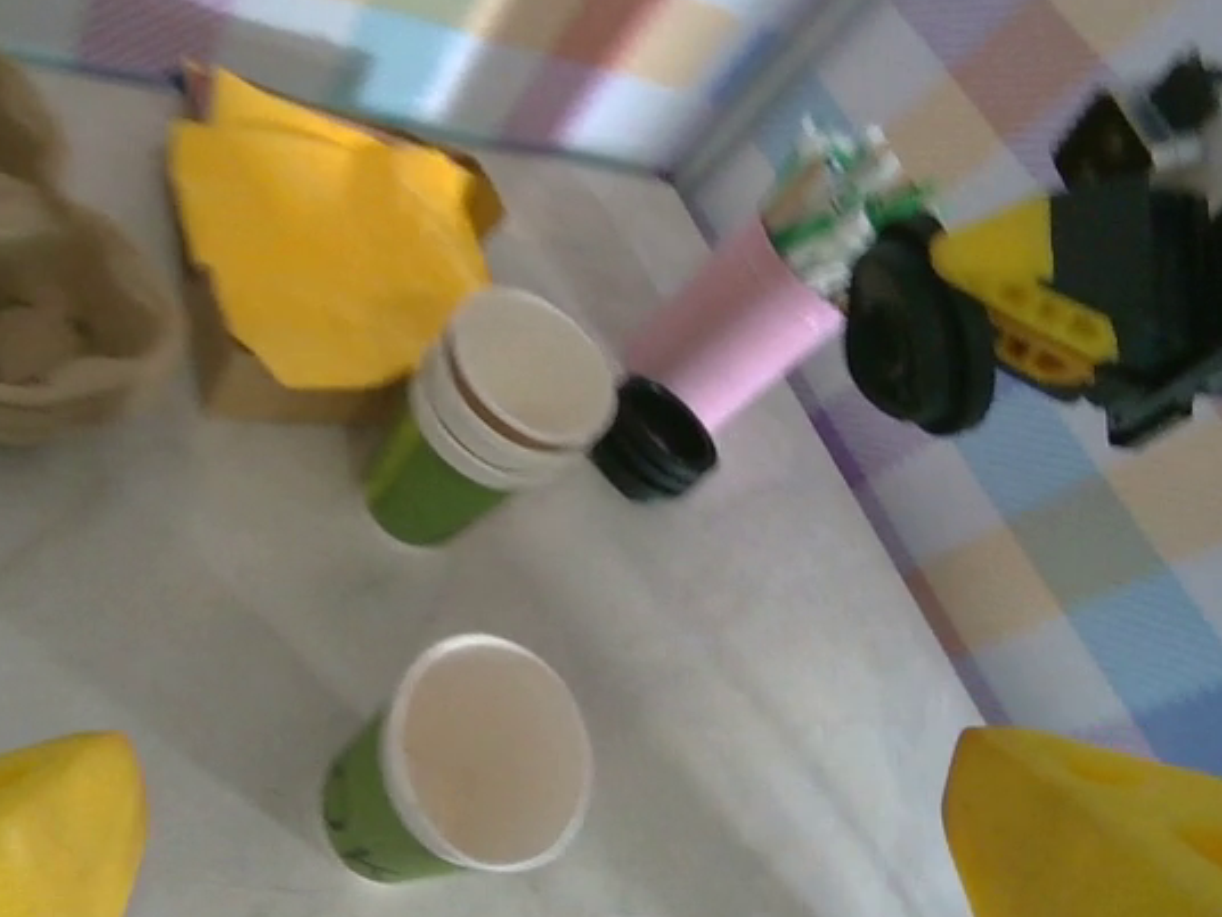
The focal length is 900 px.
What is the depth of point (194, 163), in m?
0.498
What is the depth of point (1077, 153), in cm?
35.5
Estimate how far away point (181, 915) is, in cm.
34.9
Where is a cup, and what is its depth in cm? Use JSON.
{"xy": [479, 767], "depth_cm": 36.4}
